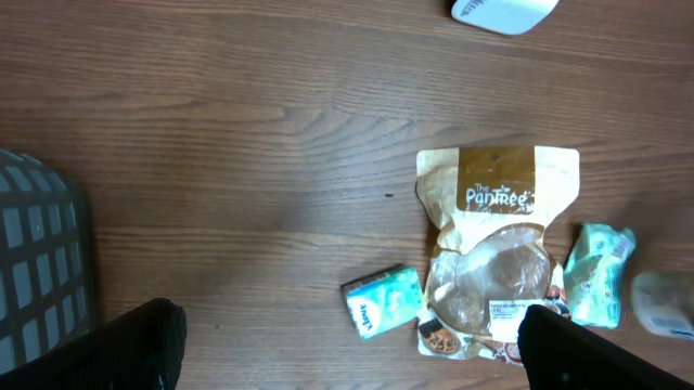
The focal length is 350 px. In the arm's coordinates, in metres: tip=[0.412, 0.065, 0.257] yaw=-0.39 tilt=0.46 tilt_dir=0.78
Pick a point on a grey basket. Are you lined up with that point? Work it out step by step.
Grey basket: pixel (49, 310)
Spot straight below the gripper: (299, 220)
Gap right in the picture ≈ -0.171 m
Gap up in the picture ≈ -0.049 m
Picture right, in the arm's axes = (cos(yaw), sin(yaw)) = (cos(-0.39), sin(-0.39)) = (0.925, -0.380)
Picture up, in the arm's axes = (-sin(yaw), cos(yaw)) = (0.380, 0.925)
Move = gap right × picture right + gap up × picture up = -0.171 × (0.925, -0.380) + (-0.049) × (0.380, 0.925) = (-0.177, 0.020) m
Goal = tip + move = (0.412, 0.065) + (-0.177, 0.020) = (0.235, 0.085) m
Length of the move = √((-0.177)² + 0.020²) = 0.178 m
Lined up (within 0.02 m)? 0.178 ≥ 0.02, so no
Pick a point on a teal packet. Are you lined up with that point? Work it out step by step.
Teal packet: pixel (384, 297)
Spot straight below the gripper: (299, 220)
Gap right in the picture ≈ 0.081 m
Gap up in the picture ≈ -0.075 m
Picture right, in the arm's axes = (cos(yaw), sin(yaw)) = (cos(-0.39), sin(-0.39)) = (0.925, -0.380)
Picture up, in the arm's axes = (-sin(yaw), cos(yaw)) = (0.380, 0.925)
Move = gap right × picture right + gap up × picture up = 0.081 × (0.925, -0.380) + (-0.075) × (0.380, 0.925) = (0.046, -0.100) m
Goal = tip + move = (0.412, 0.065) + (0.046, -0.100) = (0.458, -0.035) m
Length of the move = √(0.046² + (-0.100)²) = 0.110 m
Lined up (within 0.02 m)? 0.110 ≥ 0.02, so no
